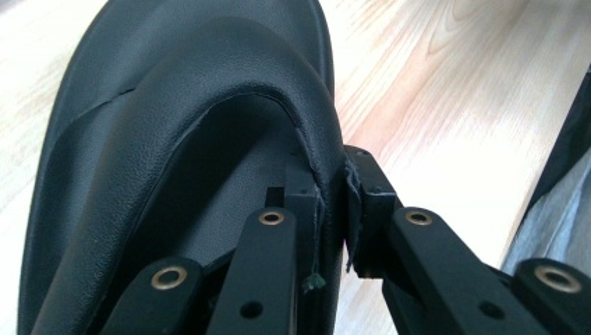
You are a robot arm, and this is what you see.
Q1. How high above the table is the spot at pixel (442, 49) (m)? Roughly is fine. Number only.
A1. 0.00

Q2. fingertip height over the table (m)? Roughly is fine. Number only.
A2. 0.07

